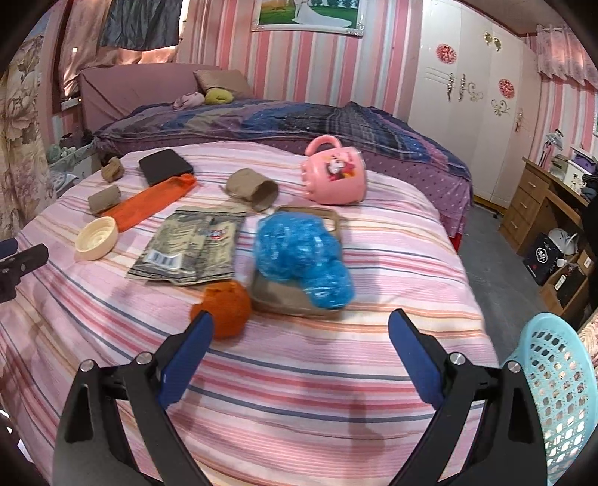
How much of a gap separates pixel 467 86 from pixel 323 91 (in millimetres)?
1624

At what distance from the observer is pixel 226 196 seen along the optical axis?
0.972 feet

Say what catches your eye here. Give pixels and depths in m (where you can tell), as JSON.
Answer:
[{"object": "wrapper", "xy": [191, 247], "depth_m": 0.199}, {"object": "orange wad", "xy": [223, 308], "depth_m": 0.137}, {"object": "blue basket", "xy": [561, 378]}, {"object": "mug", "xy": [335, 178], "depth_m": 0.267}]

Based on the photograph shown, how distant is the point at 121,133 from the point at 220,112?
0.619m

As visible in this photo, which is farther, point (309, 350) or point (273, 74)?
point (273, 74)

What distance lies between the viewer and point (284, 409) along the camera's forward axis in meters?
0.108

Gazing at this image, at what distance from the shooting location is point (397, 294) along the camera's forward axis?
0.594ft

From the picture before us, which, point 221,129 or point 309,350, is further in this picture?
point 221,129

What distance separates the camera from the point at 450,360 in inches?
2.51

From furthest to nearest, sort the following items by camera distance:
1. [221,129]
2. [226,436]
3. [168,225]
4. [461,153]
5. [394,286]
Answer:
[461,153], [221,129], [168,225], [394,286], [226,436]

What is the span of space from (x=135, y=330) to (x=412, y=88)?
99.30 inches

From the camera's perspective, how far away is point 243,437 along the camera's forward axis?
92 millimetres

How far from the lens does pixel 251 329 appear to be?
15.2 cm

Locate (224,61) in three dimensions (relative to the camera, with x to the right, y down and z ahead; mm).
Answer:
(-982, -2383, 2166)

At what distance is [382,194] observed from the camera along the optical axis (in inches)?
13.22

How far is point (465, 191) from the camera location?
0.712 metres

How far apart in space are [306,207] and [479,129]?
7.960 feet

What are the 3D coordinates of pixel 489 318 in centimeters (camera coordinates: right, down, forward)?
(87.2, 33.8, 75.3)
